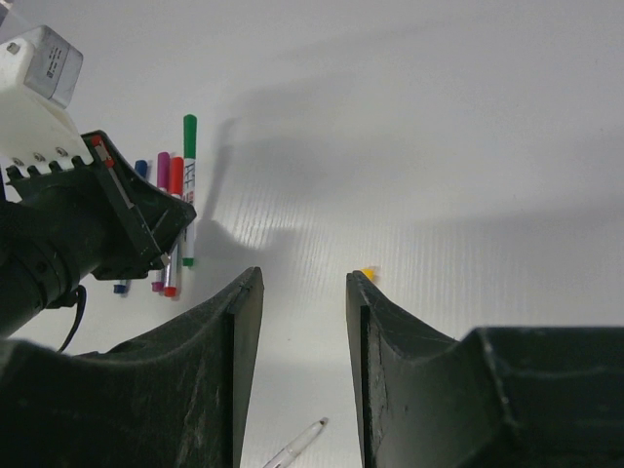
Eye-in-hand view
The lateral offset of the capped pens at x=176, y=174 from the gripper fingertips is fourteen centimetres left.
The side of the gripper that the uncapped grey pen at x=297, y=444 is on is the left.
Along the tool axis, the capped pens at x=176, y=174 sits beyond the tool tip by twenty centimetres.
